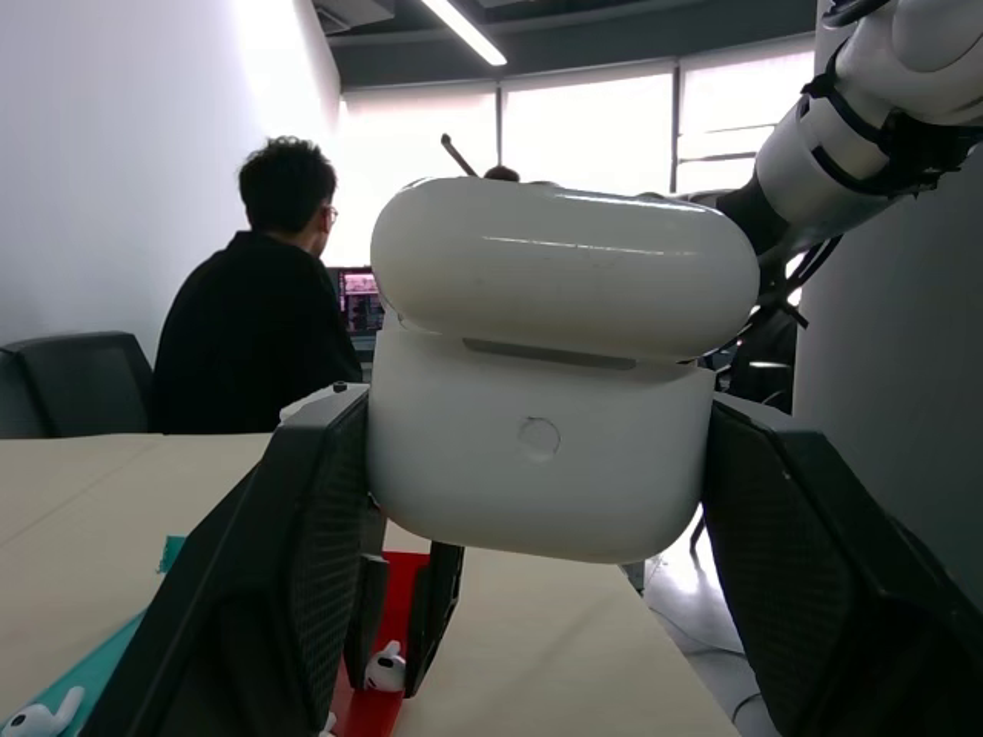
Can I get the width of the case?
=> 0.049 m
Give me the range from the camera to the case.
=> 0.084 m
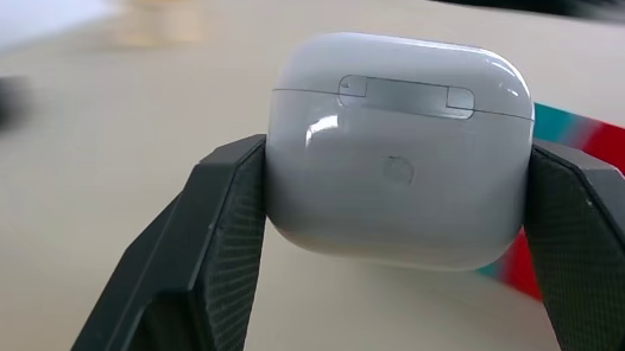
Give me the range from the camera to the case.
=> 0.089 m
